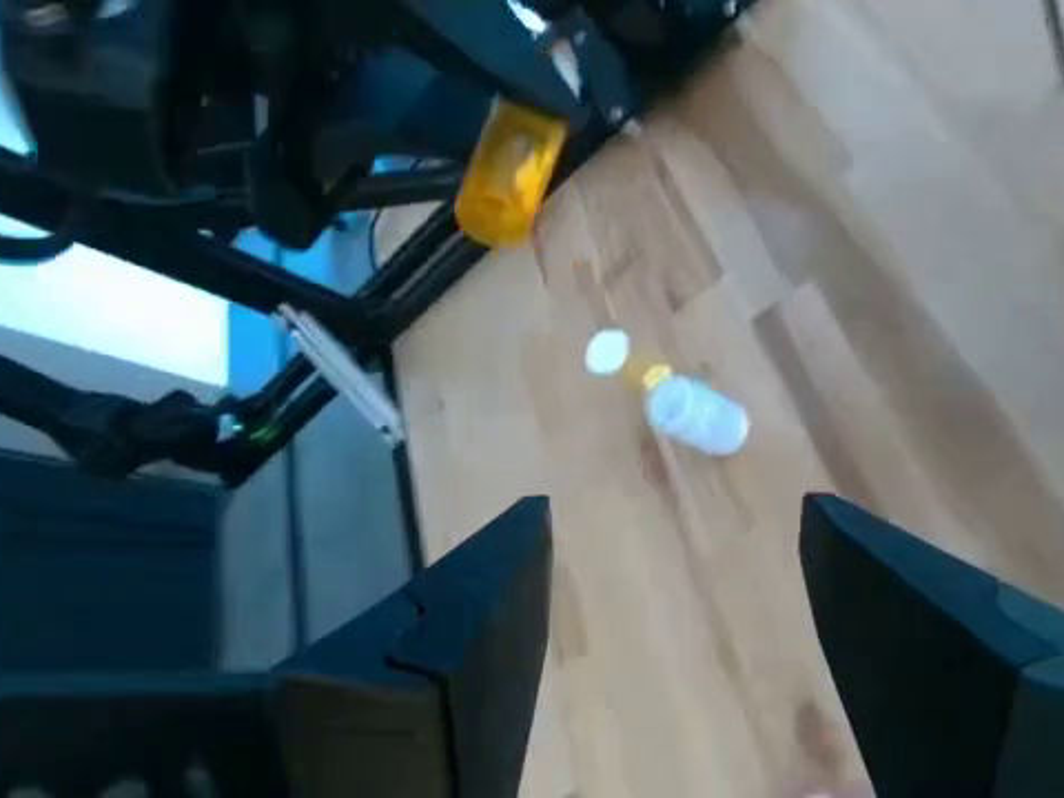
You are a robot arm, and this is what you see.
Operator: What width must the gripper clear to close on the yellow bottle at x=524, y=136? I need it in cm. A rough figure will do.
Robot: 2 centimetres.
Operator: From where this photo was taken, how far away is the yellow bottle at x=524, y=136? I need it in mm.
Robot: 212 millimetres.
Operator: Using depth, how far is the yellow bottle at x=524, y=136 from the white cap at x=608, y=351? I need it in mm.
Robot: 218 millimetres.
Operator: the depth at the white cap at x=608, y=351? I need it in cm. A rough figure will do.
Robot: 42 centimetres.
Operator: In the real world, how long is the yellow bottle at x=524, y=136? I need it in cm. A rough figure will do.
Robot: 4 centimetres.
